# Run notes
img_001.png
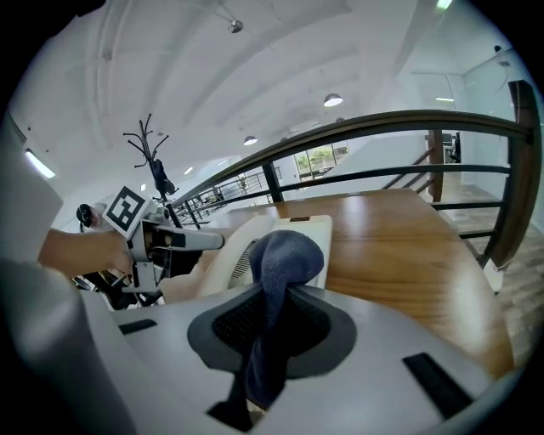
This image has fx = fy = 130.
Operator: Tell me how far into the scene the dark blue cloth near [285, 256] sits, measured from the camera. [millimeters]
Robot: Its depth is about 102mm.
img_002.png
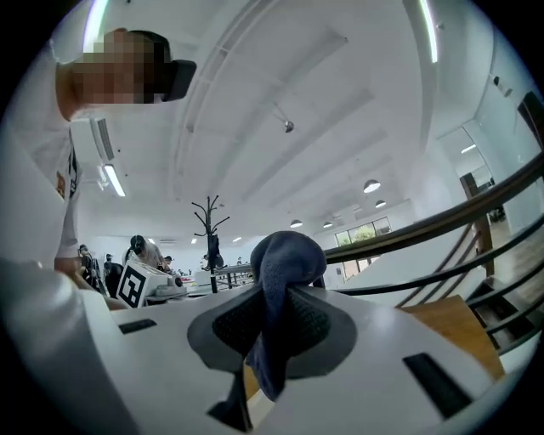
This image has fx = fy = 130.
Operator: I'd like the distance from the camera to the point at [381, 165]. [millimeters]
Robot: Maybe 4310mm.
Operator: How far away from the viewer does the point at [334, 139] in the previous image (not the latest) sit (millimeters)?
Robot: The depth is 476mm.
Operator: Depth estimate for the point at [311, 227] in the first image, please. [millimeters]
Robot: It's 212mm away.
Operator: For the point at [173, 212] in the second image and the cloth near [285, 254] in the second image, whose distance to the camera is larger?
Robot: The more distant is the point at [173, 212] in the second image.
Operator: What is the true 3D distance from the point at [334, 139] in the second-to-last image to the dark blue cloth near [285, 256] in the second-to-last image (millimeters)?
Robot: 595mm or so.
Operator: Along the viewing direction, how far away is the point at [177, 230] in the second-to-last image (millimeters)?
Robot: About 165mm from the camera.
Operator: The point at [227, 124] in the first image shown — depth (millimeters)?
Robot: That's 4389mm.
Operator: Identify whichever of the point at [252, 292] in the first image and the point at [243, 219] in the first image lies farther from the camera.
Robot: The farther one is the point at [243, 219] in the first image.
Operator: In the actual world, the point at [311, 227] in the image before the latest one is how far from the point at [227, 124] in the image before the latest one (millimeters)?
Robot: Roughly 6053mm in a straight line.
